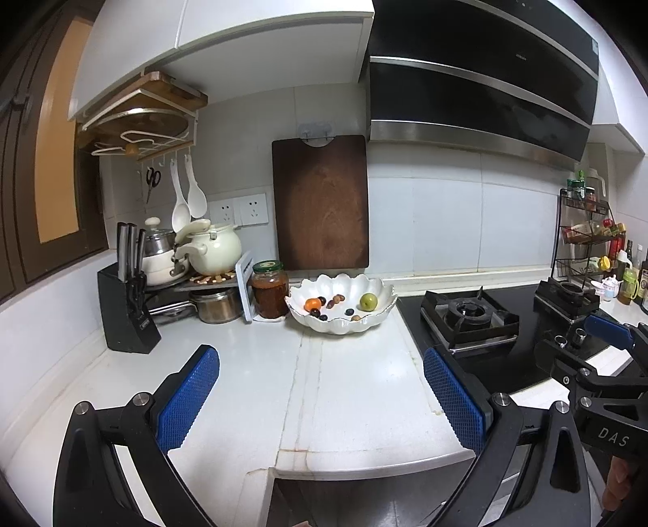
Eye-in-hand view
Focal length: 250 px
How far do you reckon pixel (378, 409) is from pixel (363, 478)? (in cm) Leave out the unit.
12.1
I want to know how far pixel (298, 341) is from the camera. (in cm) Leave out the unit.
56.8
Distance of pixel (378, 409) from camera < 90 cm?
yes
